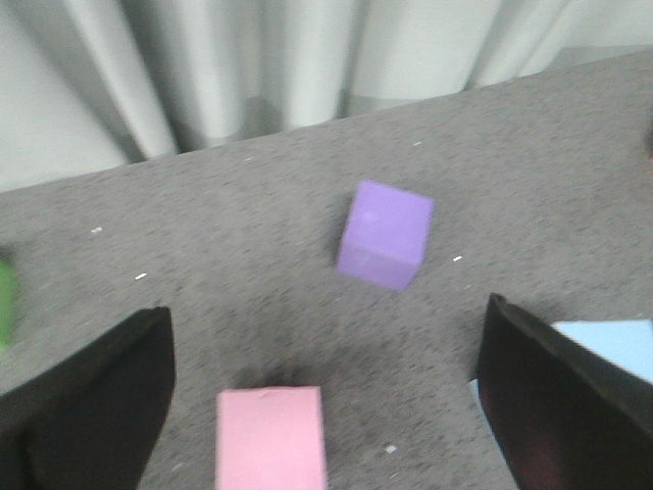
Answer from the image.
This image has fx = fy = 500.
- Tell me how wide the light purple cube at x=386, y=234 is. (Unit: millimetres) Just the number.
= 60
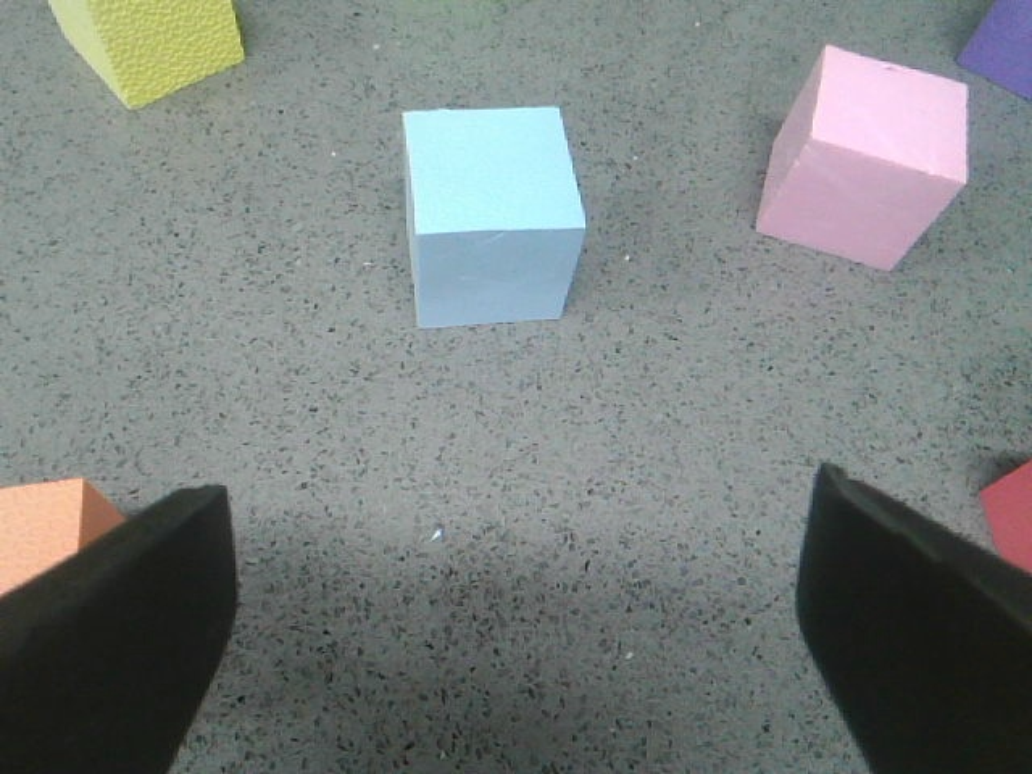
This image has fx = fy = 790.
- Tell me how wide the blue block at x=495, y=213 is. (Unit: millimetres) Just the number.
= 62
